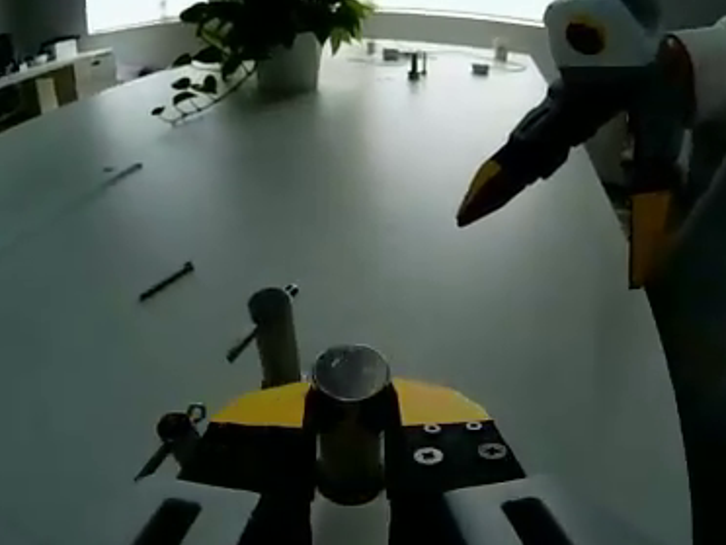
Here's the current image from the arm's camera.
Give the depth of the potted plant located at [287, 0] relative to the camera. In cm, please.

65.1cm

Judging from the image, how far is pixel [506, 292] from the potted plant located at [287, 0] (cm)?

68.3cm

Along the viewing direction, how far away is pixel [506, 292] (cm)?

29.2cm

Depth to pixel [508, 383], please. In cm, please.

22.6cm

How far apart are pixel [522, 40] and pixel [451, 165] in real space, point to point (cm)?

196.6cm

